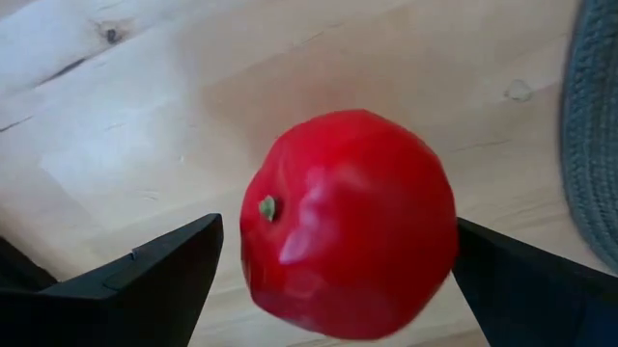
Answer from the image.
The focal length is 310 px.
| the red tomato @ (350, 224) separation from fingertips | 3.8 cm |
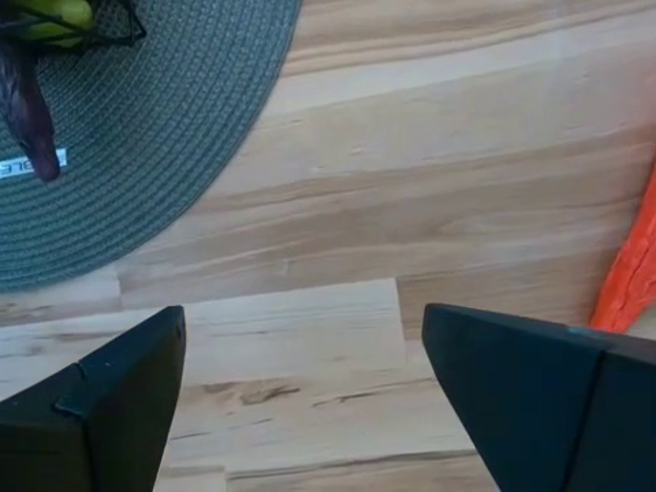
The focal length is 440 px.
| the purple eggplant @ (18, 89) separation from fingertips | 16.3 cm |
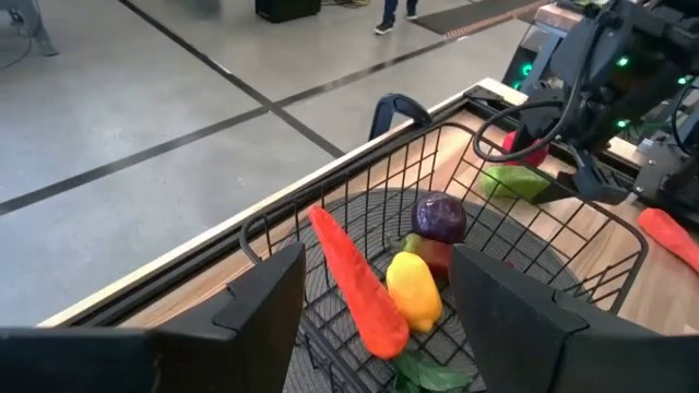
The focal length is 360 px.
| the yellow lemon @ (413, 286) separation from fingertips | 23.2 cm |
